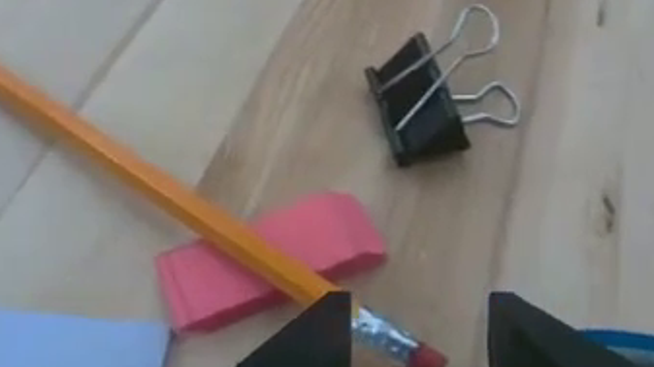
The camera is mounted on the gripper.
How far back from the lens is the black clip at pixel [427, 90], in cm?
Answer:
Somewhere near 16.1 centimeters.
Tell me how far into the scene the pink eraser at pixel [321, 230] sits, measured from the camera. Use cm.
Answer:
It's 14.8 centimeters away.
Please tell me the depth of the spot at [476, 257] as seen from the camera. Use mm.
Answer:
The spot at [476, 257] sits about 146 millimeters away.
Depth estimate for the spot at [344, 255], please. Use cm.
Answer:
About 14.3 centimeters.
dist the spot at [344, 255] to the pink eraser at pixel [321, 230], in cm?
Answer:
About 0.9 centimeters.
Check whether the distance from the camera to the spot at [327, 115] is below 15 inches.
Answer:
Yes
